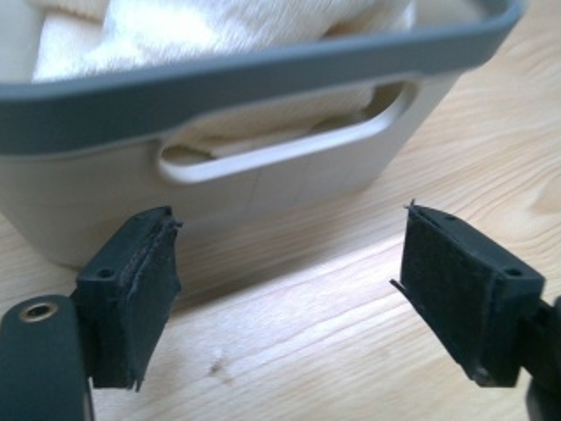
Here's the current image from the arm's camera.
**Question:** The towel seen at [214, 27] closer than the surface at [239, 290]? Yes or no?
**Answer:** Yes.

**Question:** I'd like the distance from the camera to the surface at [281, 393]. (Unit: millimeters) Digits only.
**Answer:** 133

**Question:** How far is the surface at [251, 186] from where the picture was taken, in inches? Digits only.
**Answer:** 5.1

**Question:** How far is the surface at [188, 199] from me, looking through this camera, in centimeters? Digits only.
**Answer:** 11.8

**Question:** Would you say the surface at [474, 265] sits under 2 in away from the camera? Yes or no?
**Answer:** No.

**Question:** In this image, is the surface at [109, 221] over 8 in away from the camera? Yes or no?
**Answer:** No.

